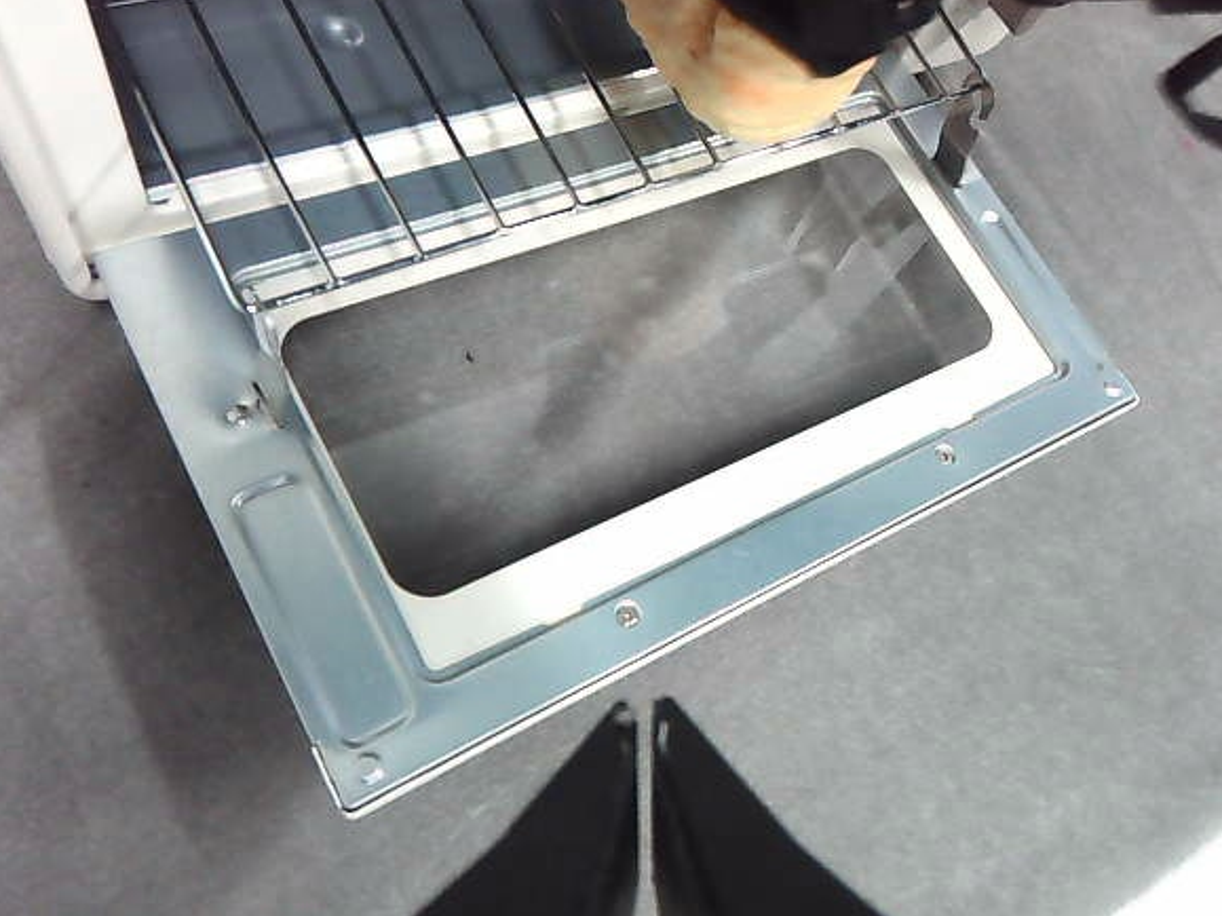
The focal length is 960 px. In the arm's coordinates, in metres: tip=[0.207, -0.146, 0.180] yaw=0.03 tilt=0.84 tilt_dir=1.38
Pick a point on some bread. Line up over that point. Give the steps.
Bread: pixel (737, 77)
Going straight down, the gripper lands at: (515, 836)
Gap right in the image ≈ 0.035 m
Gap up in the image ≈ 0.177 m
Image right, in the arm's axes = (cos(yaw), sin(yaw)) = (cos(0.03), sin(0.03)) = (1.000, 0.030)
Image up, in the arm's axes = (-sin(yaw), cos(yaw)) = (-0.030, 1.000)
Move = gap right × image right + gap up × image up = 0.035 × (1.000, 0.030) + 0.177 × (-0.030, 1.000) = (0.030, 0.178) m
Goal = tip + move = (0.207, -0.146) + (0.030, 0.178) = (0.237, 0.032) m
Length of the move = √(0.030² + 0.178²) = 0.181 m
Lined up before moving (within 0.02 m)? 0.181 ≥ 0.02, so no
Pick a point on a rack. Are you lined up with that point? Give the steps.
Rack: pixel (604, 138)
Going straight down, the gripper lands at: (515, 836)
Gap right in the image ≈ 0.011 m
Gap up in the image ≈ 0.216 m
Image right, in the arm's axes = (cos(yaw), sin(yaw)) = (cos(0.03), sin(0.03)) = (1.000, 0.030)
Image up, in the arm's axes = (-sin(yaw), cos(yaw)) = (-0.030, 1.000)
Move = gap right × image right + gap up × image up = 0.011 × (1.000, 0.030) + 0.216 × (-0.030, 1.000) = (0.005, 0.216) m
Goal = tip + move = (0.207, -0.146) + (0.005, 0.216) = (0.212, 0.070) m
Length of the move = √(0.005² + 0.216²) = 0.216 m
Lined up (within 0.02 m)? 0.216 ≥ 0.02, so no
